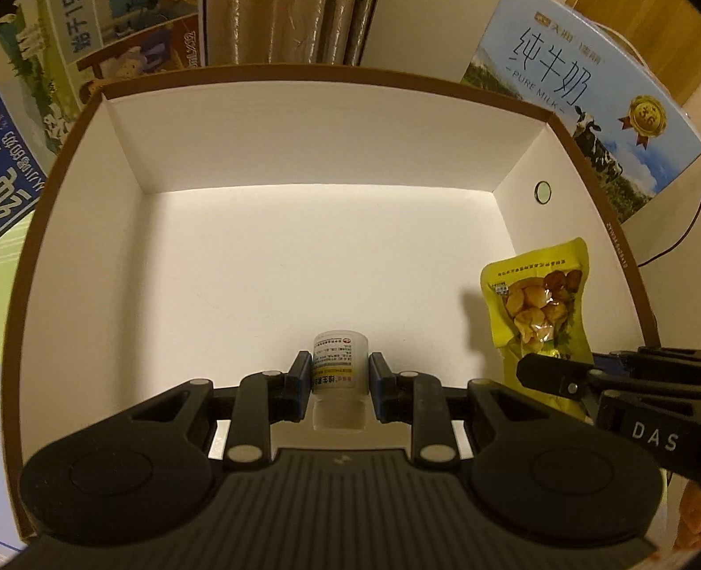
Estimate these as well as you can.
Prompt: need distance the small labelled bottle located at column 336, row 364 to the point at column 201, row 329
Response: 118 mm

Prompt: Of the open white box located at column 279, row 246 and the point at column 433, row 21, which is a longer way from the camera?
Response: the point at column 433, row 21

Prompt: Quick one: how much further out is the point at column 153, row 377 than the point at column 555, row 248?
Response: 41 mm

